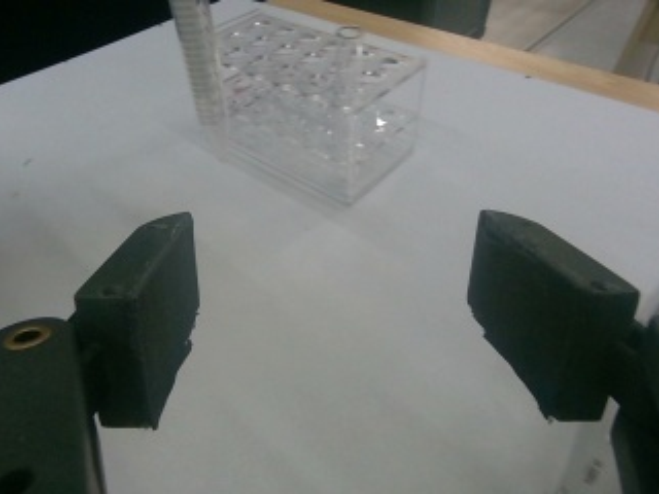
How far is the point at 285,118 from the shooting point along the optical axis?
0.976 feet

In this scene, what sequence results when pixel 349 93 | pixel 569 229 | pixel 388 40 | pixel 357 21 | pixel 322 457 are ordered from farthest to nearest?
pixel 357 21, pixel 388 40, pixel 569 229, pixel 349 93, pixel 322 457

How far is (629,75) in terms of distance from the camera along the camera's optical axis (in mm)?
1394

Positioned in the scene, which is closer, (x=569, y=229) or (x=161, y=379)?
(x=161, y=379)

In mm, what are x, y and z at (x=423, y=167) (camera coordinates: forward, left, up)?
(332, -68, 58)

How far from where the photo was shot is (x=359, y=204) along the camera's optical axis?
0.304 metres

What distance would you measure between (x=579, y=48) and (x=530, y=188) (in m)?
2.215

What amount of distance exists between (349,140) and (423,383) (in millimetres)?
145

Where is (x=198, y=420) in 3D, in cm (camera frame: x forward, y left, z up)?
(20.1, 6.0, -8.0)

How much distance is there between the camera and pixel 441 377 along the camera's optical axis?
0.218 m

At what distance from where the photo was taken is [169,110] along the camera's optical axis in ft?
1.283

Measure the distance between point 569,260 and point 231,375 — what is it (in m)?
0.173

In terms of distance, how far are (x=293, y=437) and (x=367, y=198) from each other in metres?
0.167

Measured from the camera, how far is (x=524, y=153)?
1.128ft

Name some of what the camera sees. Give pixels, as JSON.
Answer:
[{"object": "clear rack", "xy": [320, 103]}]

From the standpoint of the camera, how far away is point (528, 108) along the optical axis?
390mm

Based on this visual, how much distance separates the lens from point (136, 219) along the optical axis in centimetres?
29.2

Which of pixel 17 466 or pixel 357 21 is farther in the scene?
pixel 357 21
